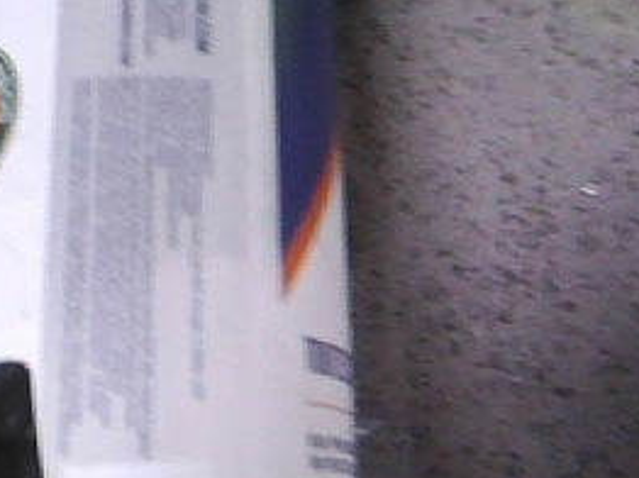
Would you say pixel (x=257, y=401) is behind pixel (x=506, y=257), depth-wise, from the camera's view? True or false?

false

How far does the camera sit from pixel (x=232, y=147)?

approx. 216 millimeters

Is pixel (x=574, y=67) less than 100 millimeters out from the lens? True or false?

false

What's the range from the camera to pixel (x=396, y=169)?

approx. 275 millimeters

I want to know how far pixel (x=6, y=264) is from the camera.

approx. 211 millimeters

